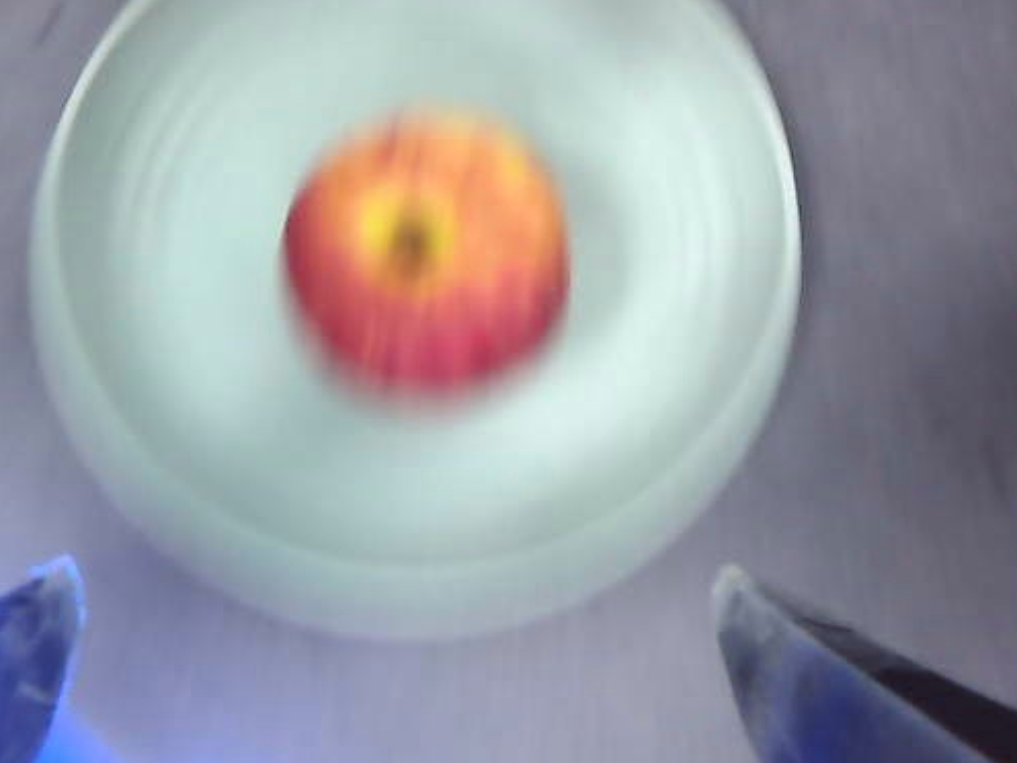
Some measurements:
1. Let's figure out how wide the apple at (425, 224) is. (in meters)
roughly 0.062 meters
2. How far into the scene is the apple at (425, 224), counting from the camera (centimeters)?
I'd say 19.7 centimeters.
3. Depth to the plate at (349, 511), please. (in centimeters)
It's 26.8 centimeters away.
